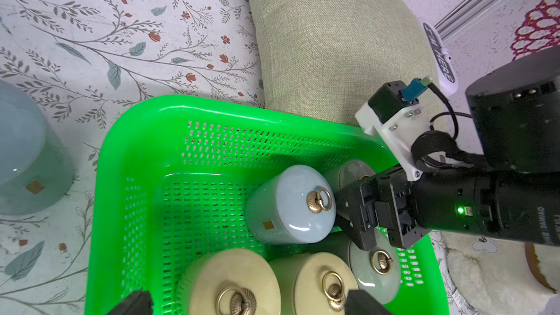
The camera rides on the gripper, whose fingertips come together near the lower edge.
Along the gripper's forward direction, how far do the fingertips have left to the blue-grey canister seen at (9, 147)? 7.3 centimetres
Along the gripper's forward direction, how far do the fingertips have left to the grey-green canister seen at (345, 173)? 18.6 centimetres
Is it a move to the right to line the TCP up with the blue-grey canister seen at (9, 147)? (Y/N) N
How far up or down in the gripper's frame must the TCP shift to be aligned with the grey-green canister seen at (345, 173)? 3.1 centimetres down
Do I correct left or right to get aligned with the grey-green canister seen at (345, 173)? right
